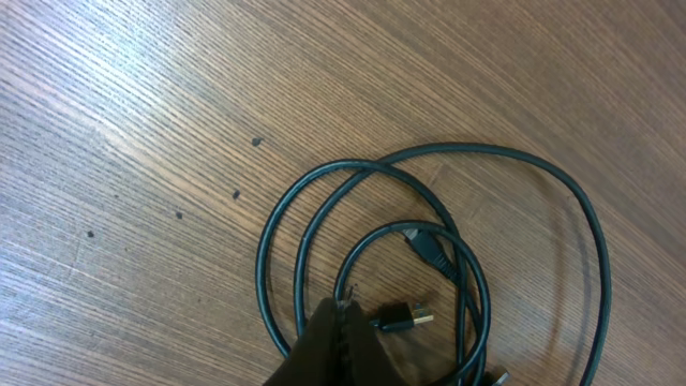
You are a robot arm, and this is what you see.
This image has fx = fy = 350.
<question>Checking: how far is the surface at (x=596, y=17) from my camera right now in centimeters? A rough figure will do.</question>
<answer>23 centimetres</answer>
<question>Which is farther out, the surface at (x=242, y=284) or the surface at (x=664, y=177)?</question>
<answer>The surface at (x=664, y=177)</answer>
<question>Camera distance of the surface at (x=419, y=315) in centimeters? A rough figure will do.</question>
<answer>21 centimetres</answer>
